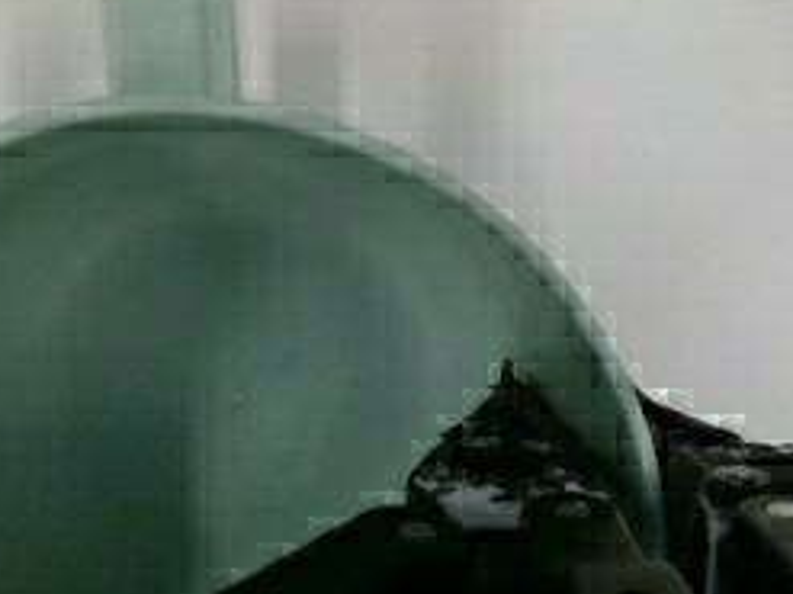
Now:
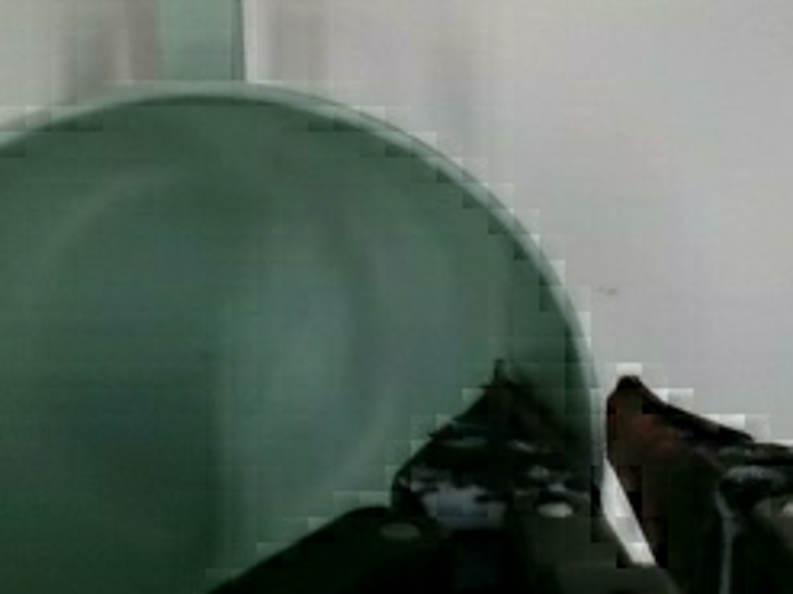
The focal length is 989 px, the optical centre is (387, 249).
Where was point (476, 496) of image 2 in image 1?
on the gripper
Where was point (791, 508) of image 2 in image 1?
on the gripper
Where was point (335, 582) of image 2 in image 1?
on the gripper
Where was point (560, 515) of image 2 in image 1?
on the gripper
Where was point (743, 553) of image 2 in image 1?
on the gripper
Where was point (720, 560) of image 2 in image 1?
on the gripper
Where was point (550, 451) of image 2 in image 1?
on the gripper
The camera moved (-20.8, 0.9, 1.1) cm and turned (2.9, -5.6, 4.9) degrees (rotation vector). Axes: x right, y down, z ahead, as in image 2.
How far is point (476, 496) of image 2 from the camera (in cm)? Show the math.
Same point in image 1: it moves with the camera, so can't triangulate
Estimated depth ~ 11.8 cm
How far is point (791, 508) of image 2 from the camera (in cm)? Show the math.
Same point in image 1: it moves with the camera, so can't triangulate
Estimated depth ~ 11.7 cm
